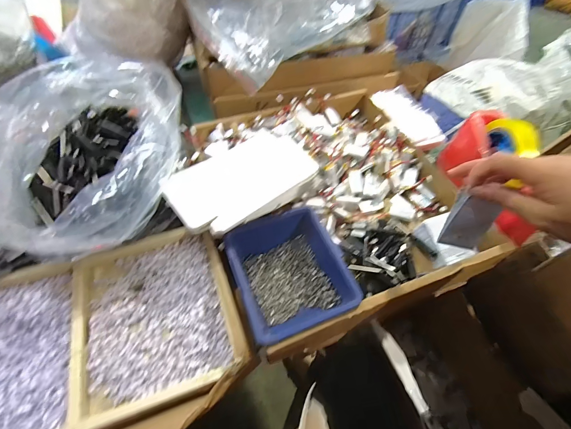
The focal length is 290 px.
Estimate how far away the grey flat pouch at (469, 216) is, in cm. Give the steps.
Endpoints: (481, 198), (458, 247)
Actual size ≈ 5.6 cm
Size in pixels = √((481 − 458)² + (247 − 198)²) = 54 px
Distance from the camera = focal length × actual size / size in pixels = 290 × 5.6 / 54 = 30.1 cm
